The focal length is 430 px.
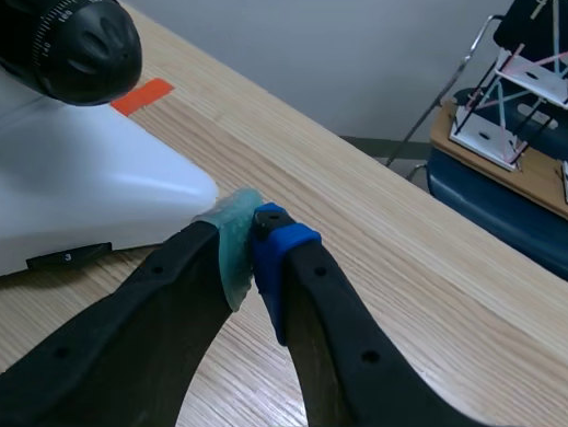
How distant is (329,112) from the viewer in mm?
1284

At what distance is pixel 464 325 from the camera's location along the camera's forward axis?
30.3cm

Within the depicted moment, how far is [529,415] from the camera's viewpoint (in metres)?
0.271

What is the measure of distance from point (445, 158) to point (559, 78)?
35.1 centimetres

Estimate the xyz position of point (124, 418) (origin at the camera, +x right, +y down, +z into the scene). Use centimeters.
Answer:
(-2.7, 3.4, 7.2)

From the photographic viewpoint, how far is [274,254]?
0.104m

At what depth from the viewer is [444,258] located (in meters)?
0.339

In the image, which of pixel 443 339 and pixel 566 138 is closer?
pixel 443 339

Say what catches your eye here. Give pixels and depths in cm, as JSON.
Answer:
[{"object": "black ribbed coarse knob", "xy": [18, 12], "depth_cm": 16.2}]

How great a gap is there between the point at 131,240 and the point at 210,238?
0.169 meters

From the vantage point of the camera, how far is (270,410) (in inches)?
9.27

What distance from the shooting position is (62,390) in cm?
5.9

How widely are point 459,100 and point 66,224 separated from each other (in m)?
1.149

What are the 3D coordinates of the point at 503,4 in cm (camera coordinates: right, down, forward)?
(56.5, -53.6, 107.5)

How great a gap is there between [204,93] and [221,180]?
0.106 metres

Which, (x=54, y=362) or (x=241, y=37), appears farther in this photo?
(x=241, y=37)

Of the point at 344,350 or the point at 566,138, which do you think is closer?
the point at 344,350

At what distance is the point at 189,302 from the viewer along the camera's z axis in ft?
0.314
